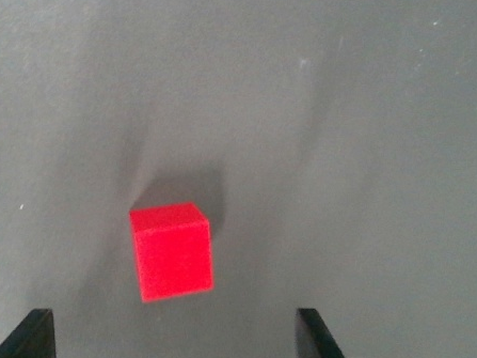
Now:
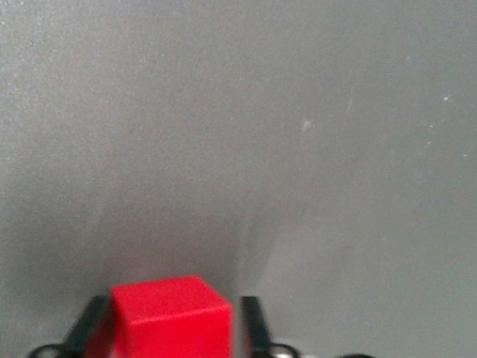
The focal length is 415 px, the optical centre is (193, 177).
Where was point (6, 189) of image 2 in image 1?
[79, 136]
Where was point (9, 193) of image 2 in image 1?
[81, 139]
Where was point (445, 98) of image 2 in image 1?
[434, 23]
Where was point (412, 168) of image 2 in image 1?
[403, 89]
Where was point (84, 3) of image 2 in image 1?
out of view
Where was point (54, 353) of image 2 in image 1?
on the gripper
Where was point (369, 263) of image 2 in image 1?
[366, 171]
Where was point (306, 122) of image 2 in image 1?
[302, 60]
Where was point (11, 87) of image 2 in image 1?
[72, 63]
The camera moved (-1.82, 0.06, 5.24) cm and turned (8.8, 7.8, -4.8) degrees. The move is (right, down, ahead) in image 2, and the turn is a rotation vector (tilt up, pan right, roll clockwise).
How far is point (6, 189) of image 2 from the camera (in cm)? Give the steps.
Match in image 1: (79, 136)
Lens distortion: small
Without the rotation = (79, 136) rotated by (-8.8, -7.8, 4.8) degrees = (18, 187)
Disparity in x = 18 − 6 = 12 px
Pixels from centre = 18 − 193 = -175 px
Depth = (focal length × move right − pixels from centre × move ahead) / disparity = (415 × (-1.82) − (-175) × 5.24) / 12 = (-755.3 − (-917)) / 12 = 161.7 / 12 = 13.5 cm
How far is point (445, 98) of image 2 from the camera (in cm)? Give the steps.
Match in image 1: (434, 23)
Lens distortion: small
Without the rotation = (434, 23) rotated by (-8.8, -7.8, 4.8) degrees = (364, 116)
Disparity in x = 364 − 445 = -81 px
Pixels from centre = 364 − 193 = 171 px
Depth = (focal length × move right − pixels from centre × move ahead) / disparity = (415 × (-1.82) − 171 × 5.24) / (-81) = (-755.3 − 896.04) / (-81) = -1651.34 / (-81) = 20.4 cm
